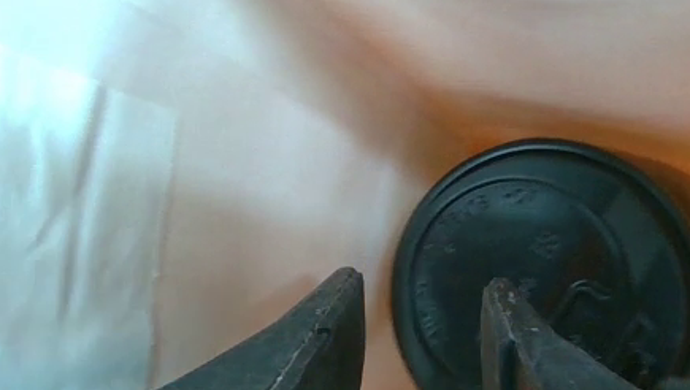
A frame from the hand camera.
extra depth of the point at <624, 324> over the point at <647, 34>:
2.9 centimeters.
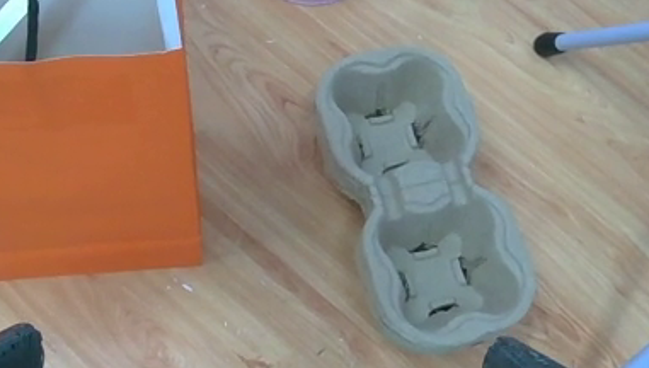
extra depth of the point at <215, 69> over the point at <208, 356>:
9.7 centimeters.
